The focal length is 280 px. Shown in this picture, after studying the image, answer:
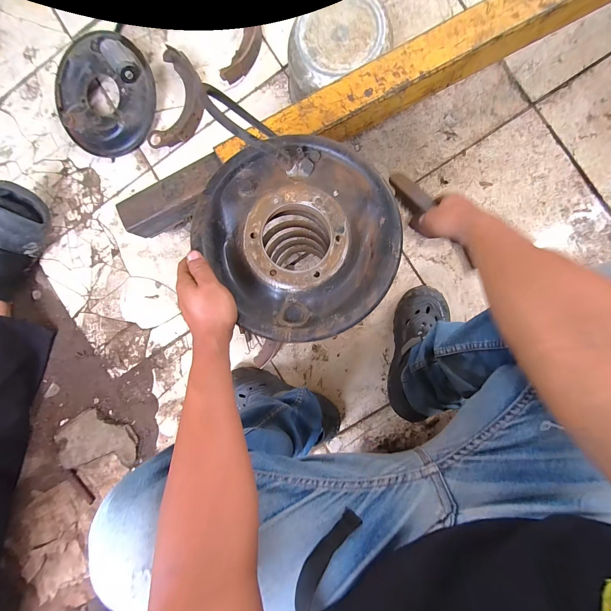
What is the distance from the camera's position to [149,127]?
2.247 feet

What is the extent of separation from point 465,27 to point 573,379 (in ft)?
1.929

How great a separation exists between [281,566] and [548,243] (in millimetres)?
758

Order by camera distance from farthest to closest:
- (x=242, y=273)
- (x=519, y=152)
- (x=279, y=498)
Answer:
(x=519, y=152)
(x=242, y=273)
(x=279, y=498)

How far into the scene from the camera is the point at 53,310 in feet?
2.478

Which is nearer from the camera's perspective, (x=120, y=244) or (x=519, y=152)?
(x=519, y=152)

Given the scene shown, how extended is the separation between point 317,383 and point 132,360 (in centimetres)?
49.1

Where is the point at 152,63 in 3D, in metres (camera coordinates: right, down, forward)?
(-0.373, -0.588, 0.689)

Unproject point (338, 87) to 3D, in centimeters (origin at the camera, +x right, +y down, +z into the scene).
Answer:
(5.8, -38.2, 49.5)

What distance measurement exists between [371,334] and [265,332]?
372mm

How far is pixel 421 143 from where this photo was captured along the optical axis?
0.643 metres

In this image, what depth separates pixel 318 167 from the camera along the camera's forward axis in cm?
38.0

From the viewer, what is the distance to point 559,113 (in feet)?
2.005

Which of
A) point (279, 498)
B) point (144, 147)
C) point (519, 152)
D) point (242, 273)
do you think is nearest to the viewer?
point (279, 498)

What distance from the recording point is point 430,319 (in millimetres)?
594

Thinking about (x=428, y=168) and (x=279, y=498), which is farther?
(x=428, y=168)

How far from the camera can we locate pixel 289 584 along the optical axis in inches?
10.84

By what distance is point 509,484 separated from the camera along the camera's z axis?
0.920ft

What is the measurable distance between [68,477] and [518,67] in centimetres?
148.0

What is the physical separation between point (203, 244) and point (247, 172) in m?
0.114

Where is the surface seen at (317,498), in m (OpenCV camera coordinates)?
(0.013, 0.211, 0.310)

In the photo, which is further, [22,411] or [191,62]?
[22,411]

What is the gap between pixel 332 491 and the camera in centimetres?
31.5
